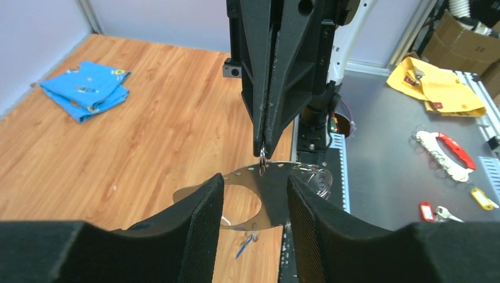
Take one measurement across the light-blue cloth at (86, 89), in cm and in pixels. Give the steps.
Actual span: about 19.0 cm
Opposite edges: (58, 104), (125, 70)
Apparent span = sqrt((125 - 58)^2 + (104 - 70)^2) = 75 px
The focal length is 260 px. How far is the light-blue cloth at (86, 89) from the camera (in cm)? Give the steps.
Distance = focal length * actual span / apparent span = 260 * 19.0 / 75 = 65.9 cm
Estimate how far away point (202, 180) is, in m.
0.55
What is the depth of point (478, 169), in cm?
60.6
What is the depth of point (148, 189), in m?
0.53
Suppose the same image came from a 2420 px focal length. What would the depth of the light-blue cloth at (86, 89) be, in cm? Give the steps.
Distance = focal length * actual span / apparent span = 2420 * 19.0 / 75 = 613.1 cm
